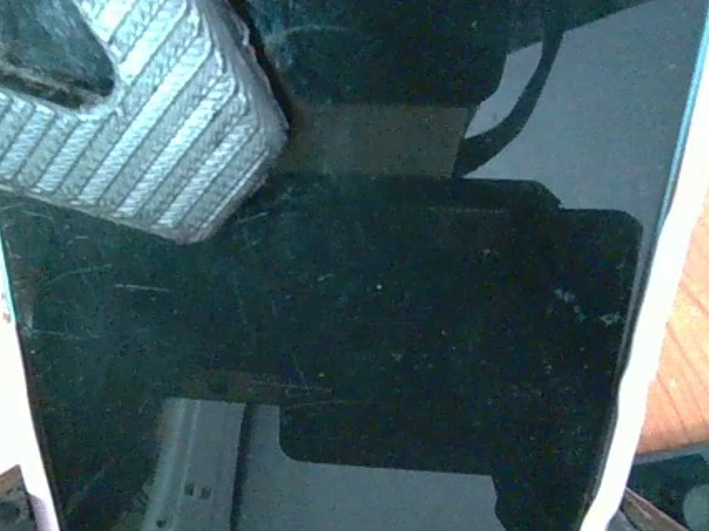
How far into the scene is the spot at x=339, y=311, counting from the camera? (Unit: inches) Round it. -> 3 inches.
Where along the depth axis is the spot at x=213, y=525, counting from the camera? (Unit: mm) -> 86 millimetres.
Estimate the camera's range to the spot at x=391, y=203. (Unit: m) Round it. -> 0.07 metres.
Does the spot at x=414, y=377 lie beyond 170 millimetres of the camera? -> No.
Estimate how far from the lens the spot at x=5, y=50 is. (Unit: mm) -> 59 millimetres.
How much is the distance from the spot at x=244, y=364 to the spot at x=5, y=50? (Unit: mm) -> 42 millimetres.
